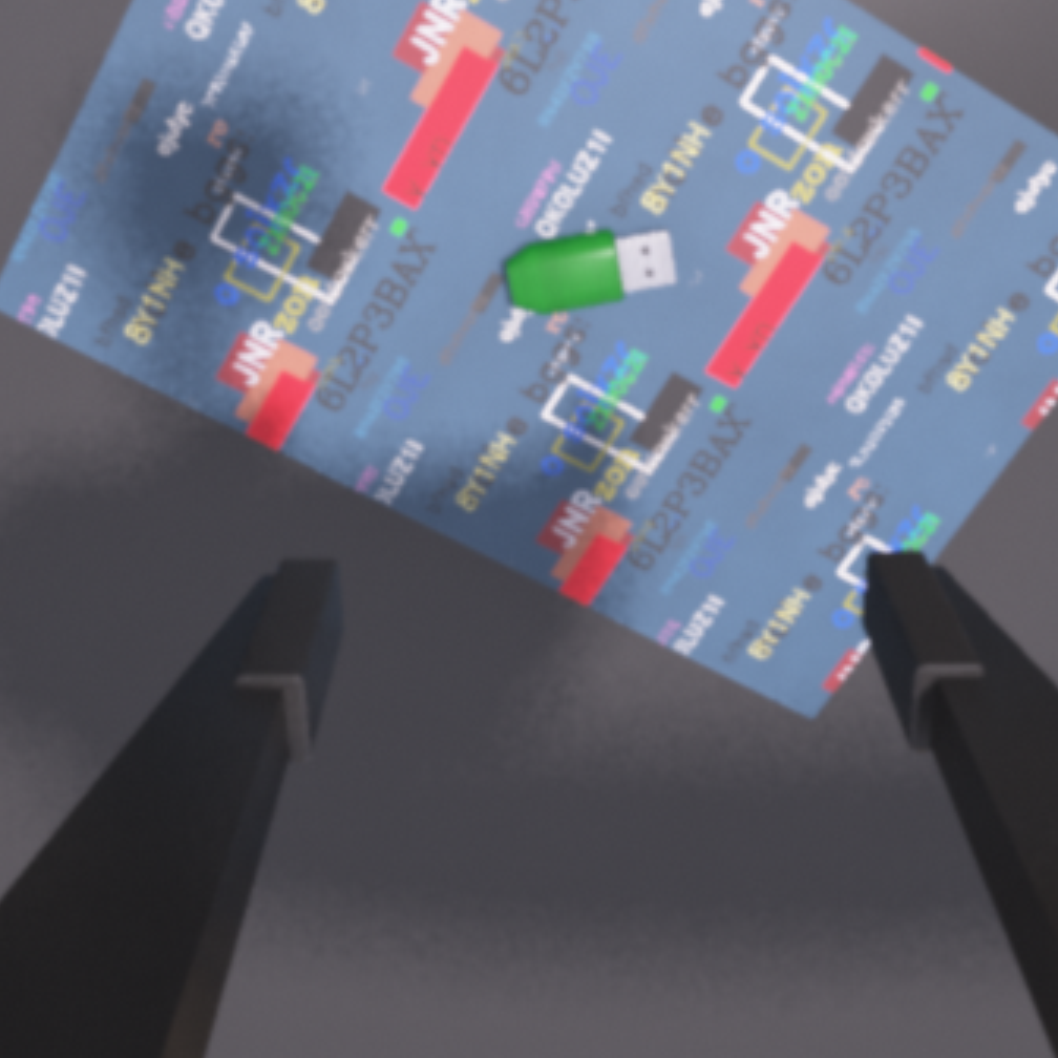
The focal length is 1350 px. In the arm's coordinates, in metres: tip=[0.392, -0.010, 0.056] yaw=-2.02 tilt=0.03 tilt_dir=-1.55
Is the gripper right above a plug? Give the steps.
Plug: pixel (587, 269)
Spot straight below the gripper: (564, 257)
Offset right in the picture ~ 0.004 m
Offset up in the picture ~ -0.002 m
Picture right, in the arm's axes = (cos(yaw), sin(yaw)) = (cos(-2.02), sin(-2.02)) = (-0.434, -0.901)
Picture up, in the arm's axes = (-sin(yaw), cos(yaw)) = (0.901, -0.434)
Move = offset right * picture right + offset up * picture up = 0.004 * (-0.434, -0.901) + (-0.002) * (0.901, -0.434) = (-0.004, -0.003) m
New position = tip + move = (0.392, -0.010) + (-0.004, -0.003) = (0.388, -0.013) m
Length of the move = sqrt((-0.004)**2 + (-0.003)**2) = 0.005 m
Lined up (within 0.02 m)? 0.005 < 0.02, so yes
